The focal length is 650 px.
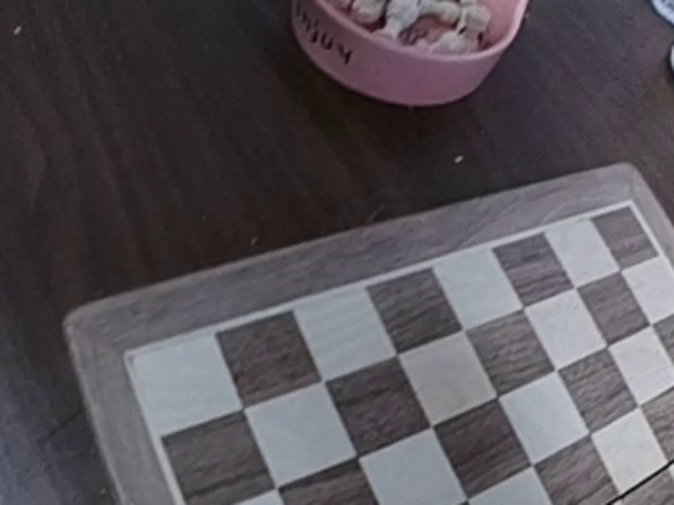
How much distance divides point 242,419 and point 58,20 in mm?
243

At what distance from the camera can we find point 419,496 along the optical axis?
0.706 ft

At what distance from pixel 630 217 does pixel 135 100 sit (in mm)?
252

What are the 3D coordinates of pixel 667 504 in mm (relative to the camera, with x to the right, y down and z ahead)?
(136, 103, 231)

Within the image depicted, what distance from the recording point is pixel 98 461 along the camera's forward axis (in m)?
0.220

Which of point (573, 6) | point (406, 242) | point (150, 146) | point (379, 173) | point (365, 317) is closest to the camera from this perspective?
point (365, 317)

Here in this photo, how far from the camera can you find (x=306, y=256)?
25.4cm

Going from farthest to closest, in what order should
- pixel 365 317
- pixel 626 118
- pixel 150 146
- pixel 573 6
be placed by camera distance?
pixel 573 6 → pixel 626 118 → pixel 150 146 → pixel 365 317

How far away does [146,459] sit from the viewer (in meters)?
0.202

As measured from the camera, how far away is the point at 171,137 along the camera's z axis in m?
0.297

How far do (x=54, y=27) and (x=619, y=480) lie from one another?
0.351 metres

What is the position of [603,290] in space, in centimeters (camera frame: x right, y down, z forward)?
(12.0, 1.7, 27.7)

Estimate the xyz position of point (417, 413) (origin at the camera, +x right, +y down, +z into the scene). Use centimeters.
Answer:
(2.9, 5.9, 23.1)

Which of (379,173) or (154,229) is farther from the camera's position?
(379,173)

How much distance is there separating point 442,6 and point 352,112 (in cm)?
9.2

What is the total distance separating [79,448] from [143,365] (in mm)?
43

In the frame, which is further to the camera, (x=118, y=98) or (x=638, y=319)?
(x=118, y=98)

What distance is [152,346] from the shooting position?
0.728 feet

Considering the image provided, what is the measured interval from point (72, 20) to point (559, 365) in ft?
0.986

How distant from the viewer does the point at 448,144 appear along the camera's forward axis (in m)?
0.332

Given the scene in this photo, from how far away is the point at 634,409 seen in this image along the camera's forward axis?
0.821 ft

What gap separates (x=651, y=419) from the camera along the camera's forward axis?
0.249m

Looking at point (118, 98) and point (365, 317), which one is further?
point (118, 98)
